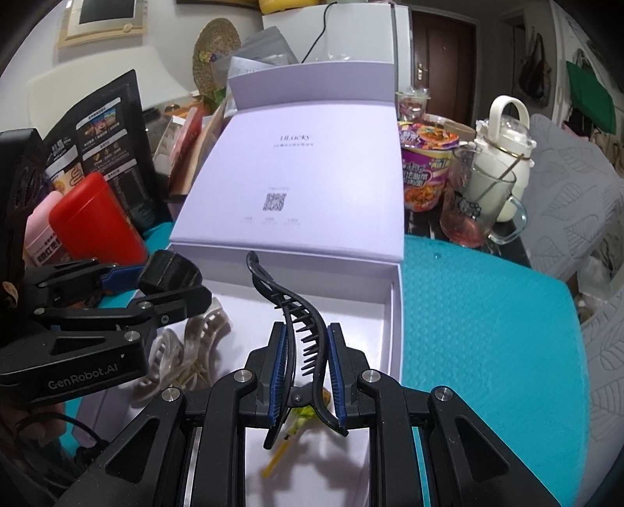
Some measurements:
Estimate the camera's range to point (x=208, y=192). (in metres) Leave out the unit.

0.231

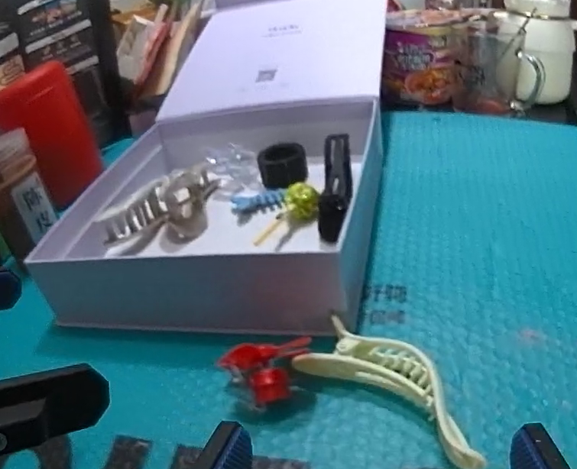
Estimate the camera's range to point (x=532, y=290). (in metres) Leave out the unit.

0.256

